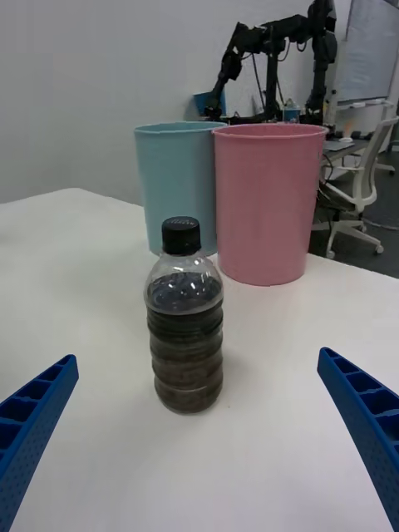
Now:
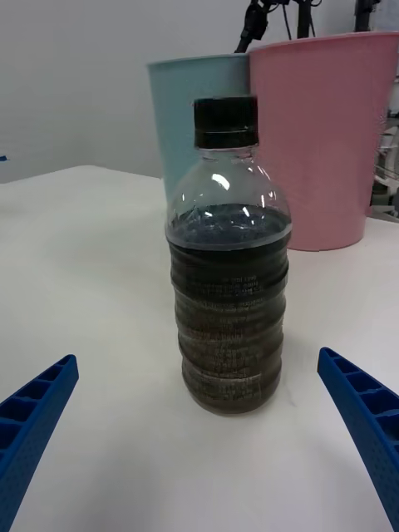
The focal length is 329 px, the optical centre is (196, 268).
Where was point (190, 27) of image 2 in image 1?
[175, 50]
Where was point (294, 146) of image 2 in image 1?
[247, 208]
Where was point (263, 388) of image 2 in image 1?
[208, 396]
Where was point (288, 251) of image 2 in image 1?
[244, 285]
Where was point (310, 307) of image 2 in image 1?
[252, 334]
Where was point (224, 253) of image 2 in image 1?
[179, 315]
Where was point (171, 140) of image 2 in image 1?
[152, 189]
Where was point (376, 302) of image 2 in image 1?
[301, 331]
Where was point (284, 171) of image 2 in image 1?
[240, 225]
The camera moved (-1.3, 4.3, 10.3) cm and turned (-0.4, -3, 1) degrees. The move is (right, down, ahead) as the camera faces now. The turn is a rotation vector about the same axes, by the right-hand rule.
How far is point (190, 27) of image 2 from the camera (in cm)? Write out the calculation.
In image 1: (175, 50)
Lens distortion: too large to triangulate
Depth ~ 172.7 cm
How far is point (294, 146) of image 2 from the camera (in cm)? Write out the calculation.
In image 1: (247, 208)
Lens distortion: small
Without the rotation = (247, 208) rotated by (0.4, 3, -1) degrees = (264, 204)
Disparity in y = 204 - 146 = 58 px
Pixels from centre = 204 - 268 = -64 px
Depth = (focal length * move down - pixels from centre * move ahead) / disparity = (329 * 4.3 - (-64) * 10.3) / 58 = (1414.7 - (-659.2)) / 58 = 2073.9 / 58 = 35.8 cm
